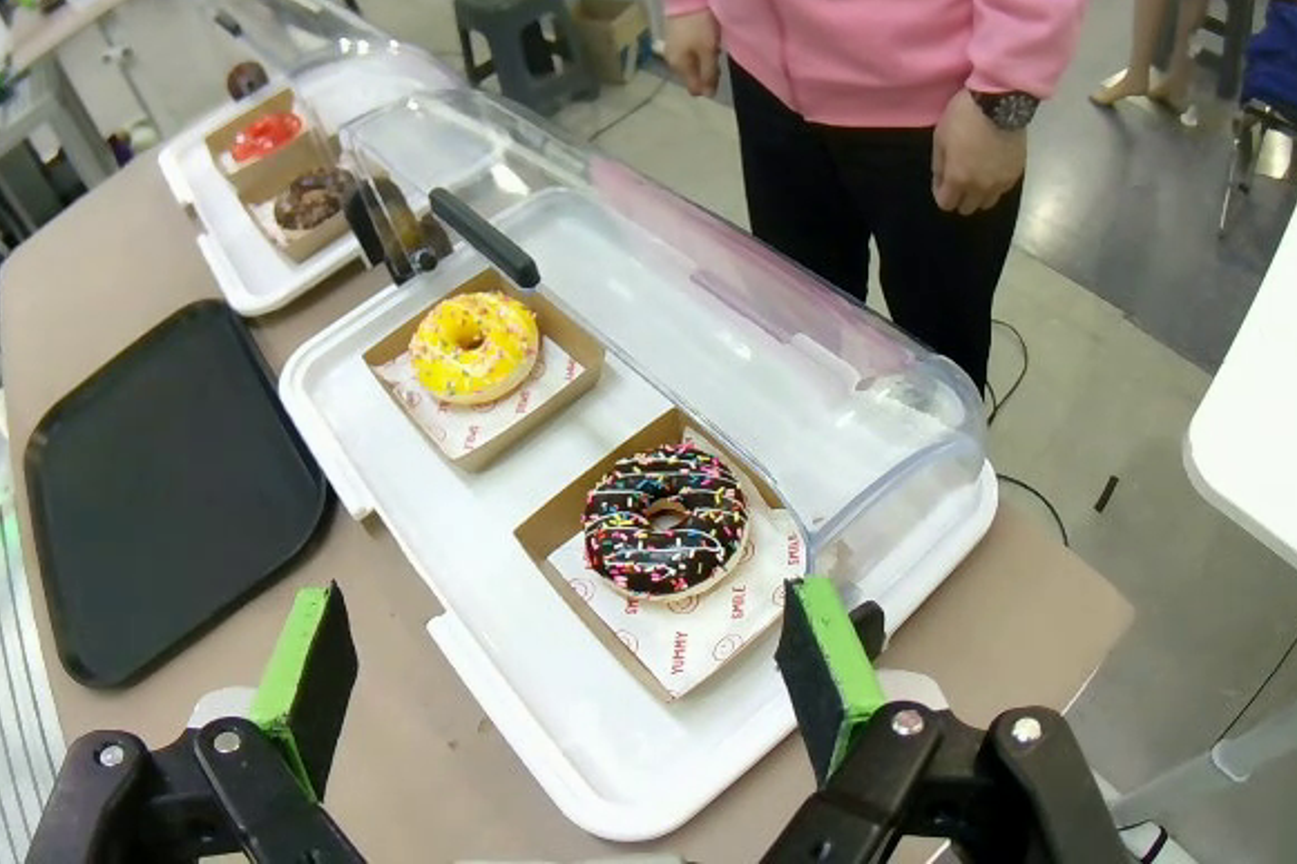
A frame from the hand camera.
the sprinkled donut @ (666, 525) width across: 0.097 m
